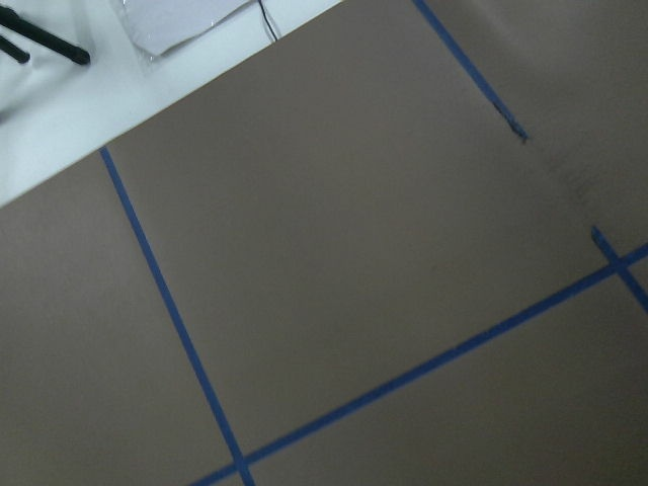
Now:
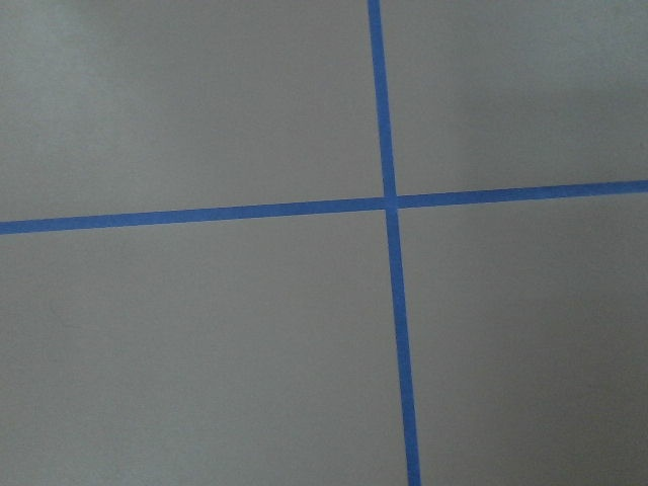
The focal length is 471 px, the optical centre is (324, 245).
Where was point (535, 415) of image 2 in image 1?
out of view
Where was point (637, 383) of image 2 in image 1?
out of view
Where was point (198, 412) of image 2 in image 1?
out of view
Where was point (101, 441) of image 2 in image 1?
out of view
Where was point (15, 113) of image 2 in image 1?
out of view
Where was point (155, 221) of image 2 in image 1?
out of view
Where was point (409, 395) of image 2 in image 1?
out of view
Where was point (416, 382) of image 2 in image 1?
out of view
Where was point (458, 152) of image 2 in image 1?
[279, 360]
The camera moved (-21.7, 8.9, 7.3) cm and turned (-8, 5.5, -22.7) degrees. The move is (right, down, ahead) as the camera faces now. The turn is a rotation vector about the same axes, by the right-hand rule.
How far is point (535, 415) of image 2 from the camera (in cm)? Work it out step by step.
Same point in image 1: out of view, so can't triangulate
Depth ≈ 36.2 cm
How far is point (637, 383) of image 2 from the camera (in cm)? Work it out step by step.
Same point in image 1: out of view, so can't triangulate
Depth ≈ 36.2 cm
